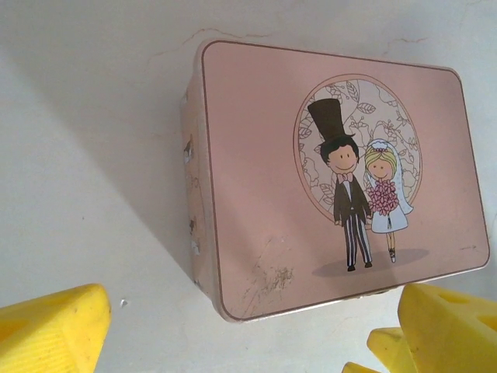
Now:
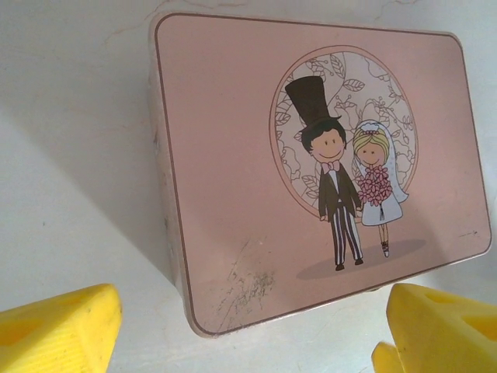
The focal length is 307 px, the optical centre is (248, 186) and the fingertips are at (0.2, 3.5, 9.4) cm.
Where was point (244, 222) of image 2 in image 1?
[269, 221]
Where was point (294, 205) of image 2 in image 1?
[312, 209]
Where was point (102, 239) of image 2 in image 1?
[133, 236]
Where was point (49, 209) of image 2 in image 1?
[89, 205]
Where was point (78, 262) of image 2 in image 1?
[111, 256]
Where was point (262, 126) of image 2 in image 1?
[286, 138]
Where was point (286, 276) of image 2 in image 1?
[303, 272]
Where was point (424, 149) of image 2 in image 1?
[427, 168]
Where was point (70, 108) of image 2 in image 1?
[114, 117]
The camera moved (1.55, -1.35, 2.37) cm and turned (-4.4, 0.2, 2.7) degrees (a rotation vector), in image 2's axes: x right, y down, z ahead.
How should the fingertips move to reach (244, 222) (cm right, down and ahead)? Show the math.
In image 1: (269, 221)
Lens distortion: small
Without the rotation = (269, 221) rotated by (4.4, -0.2, -2.7) degrees = (269, 196)
Parallax in y = 196 - 222 = -26 px
Pixels from centre = 196 - 186 = 10 px
Depth = (focal length * move down - pixels from centre * move ahead) / parallax = (307 * (-1.35) - 10 * 2.37) / (-26) = (-414.45 - 23.7) / (-26) = -438.15 / (-26) = 16.9 cm
Right of the camera = (x - centre x) * depth / focal length = (244 - 248) * 16.9 / 307 = -0.2 cm
Down from the camera = (y - centre y) * depth / focal length = (222 - 186) * 16.9 / 307 = 2.0 cm
Offset = (right, down, depth) - fingertips = (-0.2, 2.0, 16.9) - (0.2, 3.5, 9.4) = (-0.4, -1.5, 7.5) cm
Between the fingers? no
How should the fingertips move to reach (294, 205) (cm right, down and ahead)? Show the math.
In image 1: (312, 209)
Lens distortion: small
Without the rotation = (312, 209) rotated by (4.4, -0.2, -2.7) degrees = (311, 182)
Parallax in y = 182 - 205 = -23 px
Pixels from centre = 182 - 186 = -4 px
Depth = (focal length * move down - pixels from centre * move ahead) / parallax = (307 * (-1.35) - (-4) * 2.37) / (-23) = (-414.45 - (-9.48)) / (-23) = -404.97 / (-23) = 17.6 cm
Right of the camera = (x - centre x) * depth / focal length = (294 - 248) * 17.6 / 307 = 2.6 cm
Down from the camera = (y - centre y) * depth / focal length = (205 - 186) * 17.6 / 307 = 1.1 cm
Offset = (right, down, depth) - fingertips = (2.6, 1.1, 17.6) - (0.2, 3.5, 9.4) = (2.4, -2.4, 8.2) cm
Between the fingers? no
